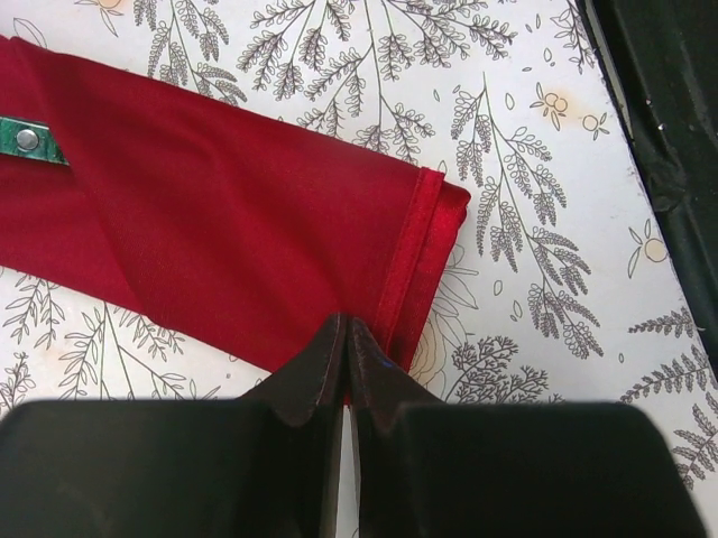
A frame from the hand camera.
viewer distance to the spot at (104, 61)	17.5 centimetres
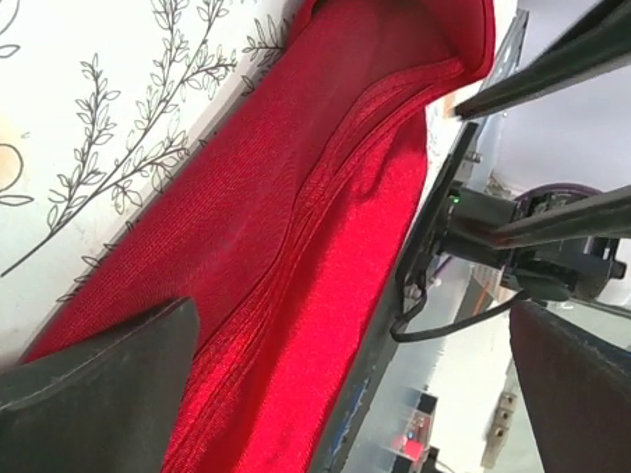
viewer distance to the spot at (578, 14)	58.3 centimetres
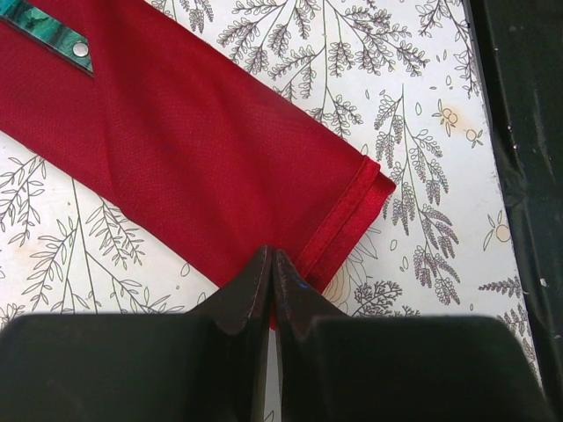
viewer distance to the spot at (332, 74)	17.1 centimetres
